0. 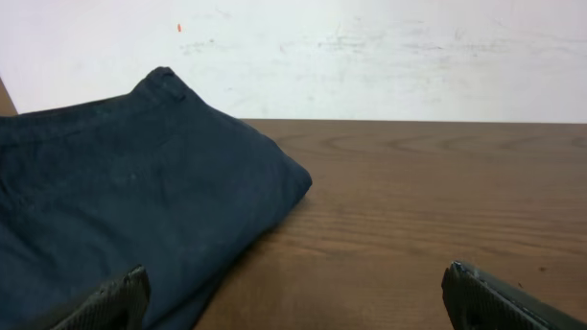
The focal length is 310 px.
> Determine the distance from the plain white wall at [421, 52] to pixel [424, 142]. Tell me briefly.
Estimated: 15.9 centimetres.
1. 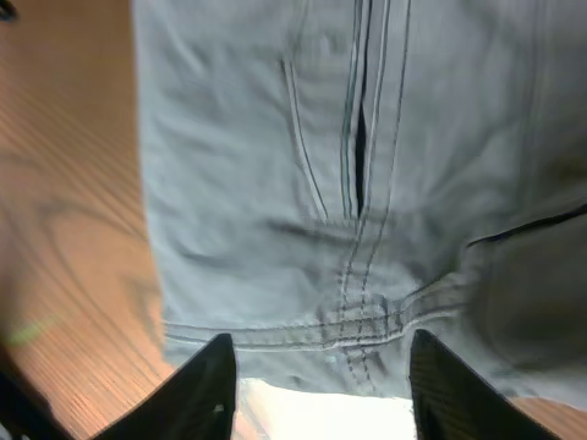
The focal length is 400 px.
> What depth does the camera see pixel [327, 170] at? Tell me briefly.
I'd say 21.1 centimetres.
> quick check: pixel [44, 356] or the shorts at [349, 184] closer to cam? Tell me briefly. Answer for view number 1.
The shorts at [349, 184], by the look of it.
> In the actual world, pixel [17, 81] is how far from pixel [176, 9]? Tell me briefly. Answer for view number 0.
Estimated: 34.2 centimetres.
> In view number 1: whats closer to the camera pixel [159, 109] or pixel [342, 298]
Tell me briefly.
Pixel [342, 298], it seems.
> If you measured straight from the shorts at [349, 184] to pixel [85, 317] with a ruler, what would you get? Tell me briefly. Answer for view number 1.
They're about 24.6 centimetres apart.
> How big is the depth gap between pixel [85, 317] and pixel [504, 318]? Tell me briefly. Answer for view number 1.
14.8 centimetres farther.
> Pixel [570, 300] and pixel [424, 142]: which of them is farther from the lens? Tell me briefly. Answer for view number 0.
Pixel [424, 142], by depth.
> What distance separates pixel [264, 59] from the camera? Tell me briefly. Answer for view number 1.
Roughly 22.3 centimetres from the viewpoint.
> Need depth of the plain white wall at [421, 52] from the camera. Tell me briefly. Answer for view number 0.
Maybe 54.5 centimetres.
